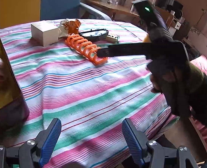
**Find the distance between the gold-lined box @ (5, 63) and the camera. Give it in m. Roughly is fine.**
Estimated at 0.16 m.

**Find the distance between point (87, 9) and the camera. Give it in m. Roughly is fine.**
Estimated at 0.82 m.

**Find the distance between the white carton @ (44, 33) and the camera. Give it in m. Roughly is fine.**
Estimated at 0.26 m.

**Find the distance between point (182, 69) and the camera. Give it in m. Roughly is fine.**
Estimated at 0.14 m.

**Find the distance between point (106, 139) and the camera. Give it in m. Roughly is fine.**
Estimated at 0.16 m.

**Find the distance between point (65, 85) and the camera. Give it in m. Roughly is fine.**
Estimated at 0.21 m.

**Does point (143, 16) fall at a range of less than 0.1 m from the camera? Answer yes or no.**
no

